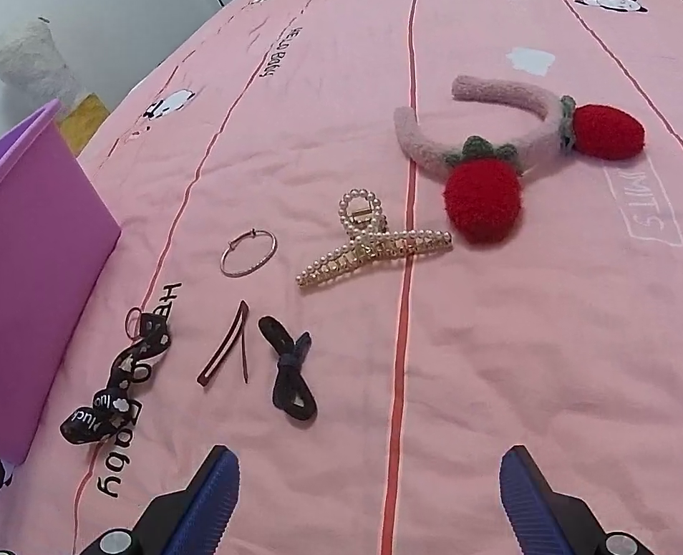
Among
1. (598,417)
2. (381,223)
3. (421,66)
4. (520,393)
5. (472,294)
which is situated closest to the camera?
(598,417)

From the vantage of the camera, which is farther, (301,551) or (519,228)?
(519,228)

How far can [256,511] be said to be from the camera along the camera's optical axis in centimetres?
22.8

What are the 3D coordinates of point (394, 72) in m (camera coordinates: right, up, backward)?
(0.061, 0.255, -0.500)

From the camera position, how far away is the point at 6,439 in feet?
0.967

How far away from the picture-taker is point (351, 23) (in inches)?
26.34

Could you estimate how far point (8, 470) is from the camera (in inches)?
12.34

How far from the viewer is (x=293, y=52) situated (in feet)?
2.145

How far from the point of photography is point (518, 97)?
1.225 feet

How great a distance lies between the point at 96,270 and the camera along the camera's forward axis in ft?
1.444

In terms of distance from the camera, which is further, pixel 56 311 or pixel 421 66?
pixel 421 66

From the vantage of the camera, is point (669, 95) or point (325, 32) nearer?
point (669, 95)

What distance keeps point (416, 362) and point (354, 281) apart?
0.271 ft

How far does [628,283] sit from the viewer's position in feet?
0.777

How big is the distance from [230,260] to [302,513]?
22.9 cm

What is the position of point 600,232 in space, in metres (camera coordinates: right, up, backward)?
(0.178, 0.038, -0.268)

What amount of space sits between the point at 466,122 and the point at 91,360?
16.46 inches

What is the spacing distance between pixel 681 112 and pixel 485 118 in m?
0.210

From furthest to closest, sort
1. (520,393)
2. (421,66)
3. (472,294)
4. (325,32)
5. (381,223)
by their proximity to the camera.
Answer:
(325,32), (421,66), (381,223), (472,294), (520,393)

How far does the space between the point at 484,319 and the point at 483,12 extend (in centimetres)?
55.6

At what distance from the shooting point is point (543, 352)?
231 mm

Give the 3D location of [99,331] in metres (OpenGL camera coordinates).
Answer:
(-0.240, -0.045, -0.387)

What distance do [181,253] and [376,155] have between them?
20.6 cm
